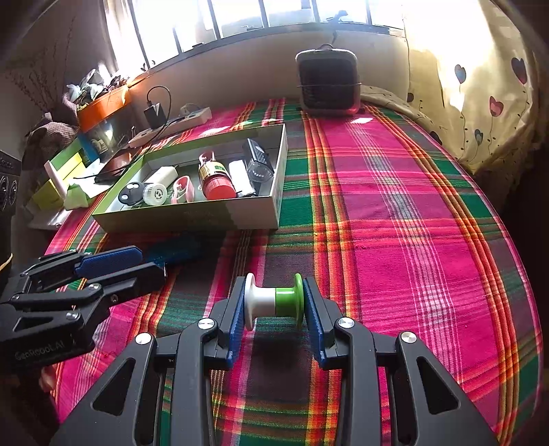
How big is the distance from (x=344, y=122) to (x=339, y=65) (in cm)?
10.8

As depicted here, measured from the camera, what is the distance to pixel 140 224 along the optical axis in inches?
7.72

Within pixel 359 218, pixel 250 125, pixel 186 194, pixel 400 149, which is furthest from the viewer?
pixel 250 125

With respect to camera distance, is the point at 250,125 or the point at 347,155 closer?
the point at 347,155

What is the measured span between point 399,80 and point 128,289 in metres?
0.672

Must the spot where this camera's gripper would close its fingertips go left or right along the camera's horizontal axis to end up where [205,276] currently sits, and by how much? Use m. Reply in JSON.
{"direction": "left", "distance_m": 0.054}

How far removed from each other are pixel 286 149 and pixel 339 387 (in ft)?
0.800

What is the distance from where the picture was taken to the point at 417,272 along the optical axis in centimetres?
12.5

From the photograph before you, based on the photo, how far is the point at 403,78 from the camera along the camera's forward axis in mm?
374

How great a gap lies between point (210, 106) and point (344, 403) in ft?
2.293

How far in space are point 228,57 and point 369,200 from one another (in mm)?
567

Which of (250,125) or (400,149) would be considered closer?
(400,149)

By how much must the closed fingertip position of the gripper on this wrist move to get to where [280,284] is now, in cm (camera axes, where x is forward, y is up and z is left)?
(1.3, -0.1, -0.4)

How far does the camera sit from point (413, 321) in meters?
0.103

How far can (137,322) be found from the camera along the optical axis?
0.135 m

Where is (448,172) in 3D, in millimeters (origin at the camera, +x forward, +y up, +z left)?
(190, 73, -221)

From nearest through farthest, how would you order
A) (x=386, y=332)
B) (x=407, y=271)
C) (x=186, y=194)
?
1. (x=386, y=332)
2. (x=407, y=271)
3. (x=186, y=194)

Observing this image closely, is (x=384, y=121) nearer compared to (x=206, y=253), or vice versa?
(x=206, y=253)

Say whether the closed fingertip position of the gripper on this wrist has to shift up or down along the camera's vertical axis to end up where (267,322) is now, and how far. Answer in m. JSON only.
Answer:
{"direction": "down", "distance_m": 0.022}

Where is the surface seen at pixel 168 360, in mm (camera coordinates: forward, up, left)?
(61, -49, 39)

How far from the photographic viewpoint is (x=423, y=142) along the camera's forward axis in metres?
0.244

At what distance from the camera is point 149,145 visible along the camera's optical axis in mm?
446

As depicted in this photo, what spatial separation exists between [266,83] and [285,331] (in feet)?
1.948

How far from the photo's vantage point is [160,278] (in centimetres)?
12.3

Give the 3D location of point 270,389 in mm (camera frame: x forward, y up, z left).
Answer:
(96, -91, 2)

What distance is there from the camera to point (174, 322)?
132 mm

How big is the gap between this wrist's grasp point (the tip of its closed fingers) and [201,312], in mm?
57
